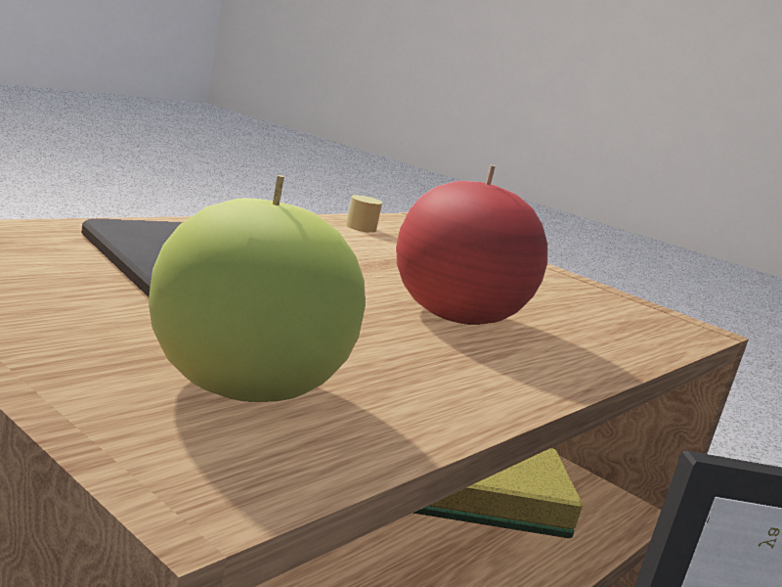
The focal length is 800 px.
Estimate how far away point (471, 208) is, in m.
0.394
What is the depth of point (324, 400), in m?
0.303
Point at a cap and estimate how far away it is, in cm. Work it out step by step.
Location: (364, 213)
Opposite edges: (360, 230), (367, 196)
Apparent size = sqrt((367 - 360)^2 + (230 - 196)^2) = 35 px
Actual size: about 2.5 cm
Distance from the camera = focal length * actual size / apparent size = 800 * 2.5 / 35 = 57.1 cm
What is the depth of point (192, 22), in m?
4.658
